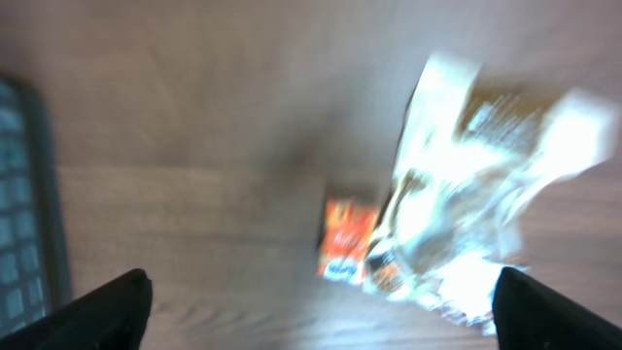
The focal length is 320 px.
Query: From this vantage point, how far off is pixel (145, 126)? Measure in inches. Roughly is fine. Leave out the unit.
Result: 13
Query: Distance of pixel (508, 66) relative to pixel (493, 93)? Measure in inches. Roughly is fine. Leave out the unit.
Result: 1
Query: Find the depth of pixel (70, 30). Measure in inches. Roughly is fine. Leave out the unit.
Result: 13
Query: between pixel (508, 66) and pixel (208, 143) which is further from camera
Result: pixel (208, 143)
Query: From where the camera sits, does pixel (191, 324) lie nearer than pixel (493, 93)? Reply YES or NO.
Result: NO
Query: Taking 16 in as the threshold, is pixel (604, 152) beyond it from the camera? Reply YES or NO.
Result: NO
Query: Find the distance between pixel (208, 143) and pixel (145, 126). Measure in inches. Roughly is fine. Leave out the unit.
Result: 3
